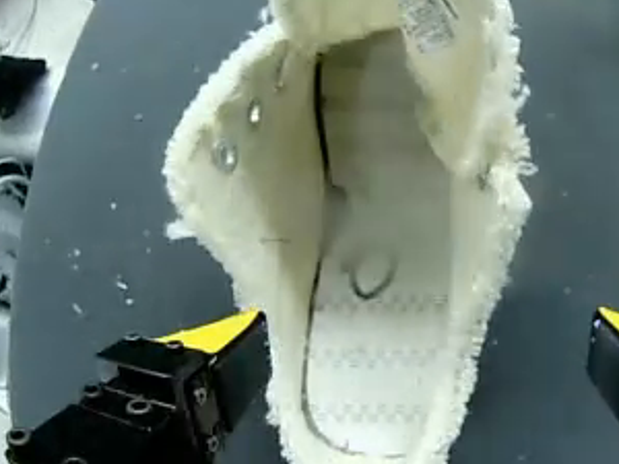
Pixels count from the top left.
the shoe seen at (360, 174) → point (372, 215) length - 2 centimetres
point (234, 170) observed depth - 13 centimetres
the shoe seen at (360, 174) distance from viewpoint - 20 centimetres
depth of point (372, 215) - 20 centimetres
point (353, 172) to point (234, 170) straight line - 8 centimetres
